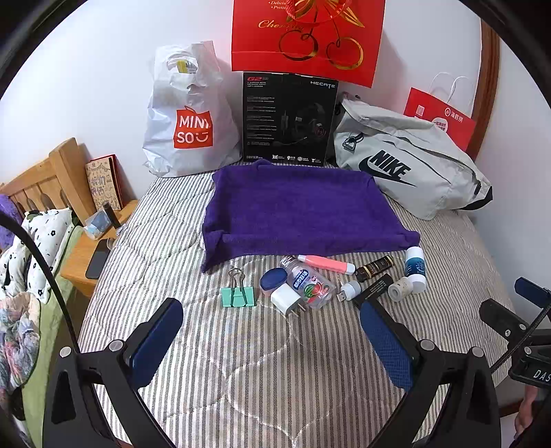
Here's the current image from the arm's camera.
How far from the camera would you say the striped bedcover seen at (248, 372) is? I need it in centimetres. 20.6
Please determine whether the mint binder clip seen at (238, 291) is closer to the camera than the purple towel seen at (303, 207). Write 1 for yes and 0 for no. 1
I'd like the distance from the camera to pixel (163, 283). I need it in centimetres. 27.8
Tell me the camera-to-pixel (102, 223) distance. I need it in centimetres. 53.9
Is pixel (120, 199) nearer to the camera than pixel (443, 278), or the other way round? pixel (443, 278)
